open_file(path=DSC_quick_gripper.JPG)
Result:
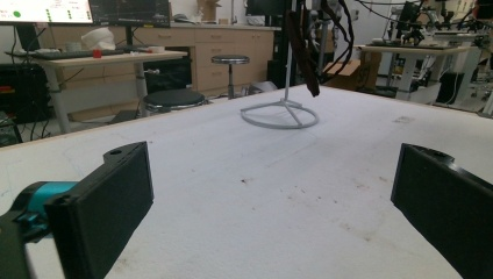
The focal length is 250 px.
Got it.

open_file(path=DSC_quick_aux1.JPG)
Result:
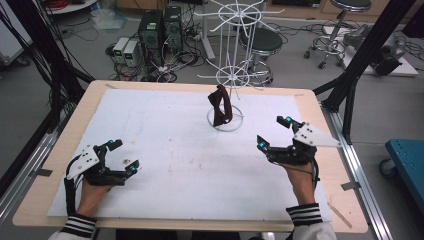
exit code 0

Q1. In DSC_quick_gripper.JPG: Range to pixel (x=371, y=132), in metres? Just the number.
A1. 0.393

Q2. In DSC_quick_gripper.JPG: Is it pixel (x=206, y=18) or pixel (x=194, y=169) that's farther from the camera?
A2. pixel (x=206, y=18)

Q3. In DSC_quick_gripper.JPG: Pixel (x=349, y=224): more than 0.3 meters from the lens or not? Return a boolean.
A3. False

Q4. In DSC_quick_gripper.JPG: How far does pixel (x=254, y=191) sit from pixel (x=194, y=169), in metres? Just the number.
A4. 0.077

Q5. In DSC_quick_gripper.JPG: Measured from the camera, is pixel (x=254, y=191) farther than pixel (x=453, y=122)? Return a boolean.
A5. False

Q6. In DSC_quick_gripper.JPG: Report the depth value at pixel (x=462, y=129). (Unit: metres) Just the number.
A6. 0.415

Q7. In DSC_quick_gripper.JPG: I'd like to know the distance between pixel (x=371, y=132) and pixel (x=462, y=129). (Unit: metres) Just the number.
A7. 0.164

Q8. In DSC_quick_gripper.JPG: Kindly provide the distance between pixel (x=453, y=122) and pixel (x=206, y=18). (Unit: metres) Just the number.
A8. 3.159

